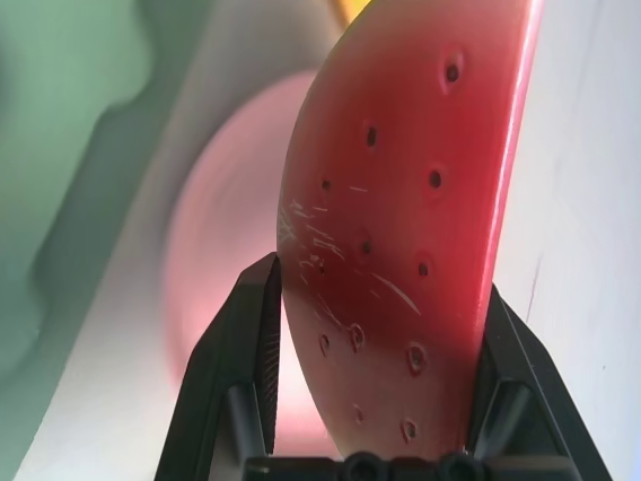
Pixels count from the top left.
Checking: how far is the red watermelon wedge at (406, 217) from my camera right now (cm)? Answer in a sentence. Looking through the camera, the red watermelon wedge at (406, 217) is about 8.6 centimeters away.
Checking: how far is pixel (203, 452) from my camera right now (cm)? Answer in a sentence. Looking through the camera, pixel (203, 452) is about 6.7 centimeters away.
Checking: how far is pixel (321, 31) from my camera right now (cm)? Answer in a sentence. Looking through the camera, pixel (321, 31) is about 22.2 centimeters away.
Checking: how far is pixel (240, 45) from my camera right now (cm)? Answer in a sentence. Looking through the camera, pixel (240, 45) is about 19.4 centimeters away.
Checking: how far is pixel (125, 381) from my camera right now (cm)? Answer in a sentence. Looking through the camera, pixel (125, 381) is about 17.5 centimeters away.
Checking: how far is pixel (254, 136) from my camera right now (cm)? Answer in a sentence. Looking through the camera, pixel (254, 136) is about 19.9 centimeters away.
